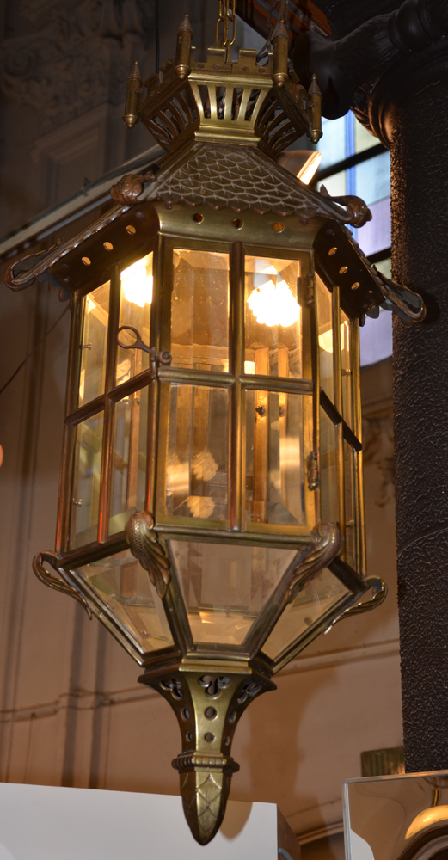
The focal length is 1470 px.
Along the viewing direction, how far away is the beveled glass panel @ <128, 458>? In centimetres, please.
161 centimetres
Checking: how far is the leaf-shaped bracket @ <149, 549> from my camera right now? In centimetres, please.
150 centimetres
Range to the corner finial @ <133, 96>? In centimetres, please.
183 centimetres
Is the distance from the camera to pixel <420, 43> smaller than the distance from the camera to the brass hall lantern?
no
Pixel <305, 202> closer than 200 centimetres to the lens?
yes
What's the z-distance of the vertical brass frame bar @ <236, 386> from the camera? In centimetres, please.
159 centimetres
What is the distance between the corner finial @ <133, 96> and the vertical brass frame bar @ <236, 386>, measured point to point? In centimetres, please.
46 centimetres
